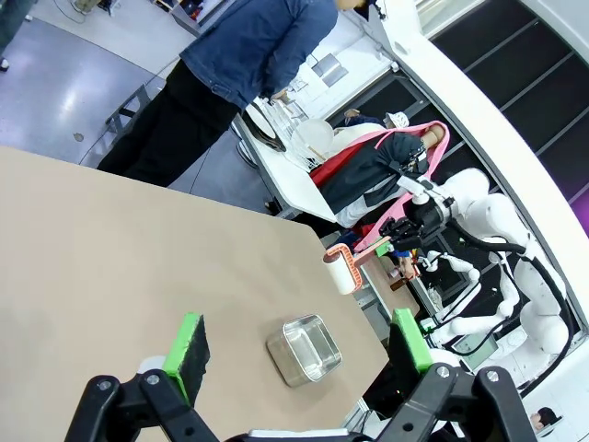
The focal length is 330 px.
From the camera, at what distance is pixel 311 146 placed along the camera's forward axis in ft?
7.452

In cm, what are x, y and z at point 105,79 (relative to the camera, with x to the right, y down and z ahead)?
(-150.9, -117.2, 220.4)

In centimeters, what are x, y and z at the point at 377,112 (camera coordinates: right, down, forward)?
(127.0, -171.3, 476.4)

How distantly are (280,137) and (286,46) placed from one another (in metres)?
0.841

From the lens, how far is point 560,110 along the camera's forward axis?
10.124ft

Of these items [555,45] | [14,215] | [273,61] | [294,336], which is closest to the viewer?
[14,215]

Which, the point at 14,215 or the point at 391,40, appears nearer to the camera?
the point at 14,215

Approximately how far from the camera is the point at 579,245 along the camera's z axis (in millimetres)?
2963

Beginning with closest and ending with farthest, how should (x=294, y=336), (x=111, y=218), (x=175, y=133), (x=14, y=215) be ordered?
(x=14, y=215)
(x=111, y=218)
(x=294, y=336)
(x=175, y=133)

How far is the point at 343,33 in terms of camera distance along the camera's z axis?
469.7 centimetres

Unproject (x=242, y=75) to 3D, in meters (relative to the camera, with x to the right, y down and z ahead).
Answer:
(-0.174, -0.510, 1.044)

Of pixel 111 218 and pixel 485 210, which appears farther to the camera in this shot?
pixel 485 210

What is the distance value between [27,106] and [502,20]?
5476mm

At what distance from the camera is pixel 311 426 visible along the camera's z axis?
552 mm

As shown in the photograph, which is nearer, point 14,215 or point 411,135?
point 14,215

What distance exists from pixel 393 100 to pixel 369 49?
95.3cm

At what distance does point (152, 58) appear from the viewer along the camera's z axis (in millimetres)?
2923

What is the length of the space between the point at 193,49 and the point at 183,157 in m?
0.404

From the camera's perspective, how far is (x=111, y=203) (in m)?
0.497

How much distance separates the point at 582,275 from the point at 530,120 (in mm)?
2038

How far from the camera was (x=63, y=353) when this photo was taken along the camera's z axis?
0.951ft

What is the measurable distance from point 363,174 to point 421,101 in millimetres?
3138

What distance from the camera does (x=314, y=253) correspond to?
113.8 cm
